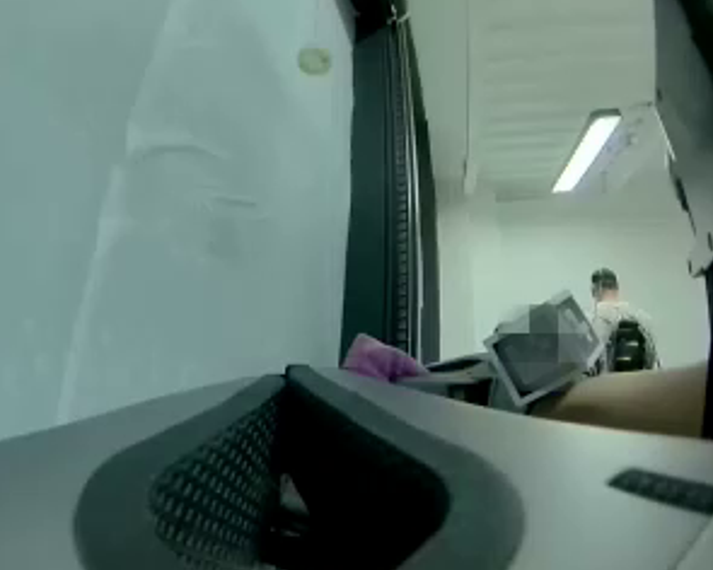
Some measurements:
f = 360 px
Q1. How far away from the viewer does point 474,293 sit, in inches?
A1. 134.0in.

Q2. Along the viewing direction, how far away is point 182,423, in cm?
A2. 7.9cm.

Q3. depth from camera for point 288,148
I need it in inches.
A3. 12.3in.

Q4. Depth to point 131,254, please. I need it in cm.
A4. 14.2cm.

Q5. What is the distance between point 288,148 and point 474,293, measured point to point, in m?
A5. 3.303m.

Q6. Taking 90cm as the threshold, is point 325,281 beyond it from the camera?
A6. No.

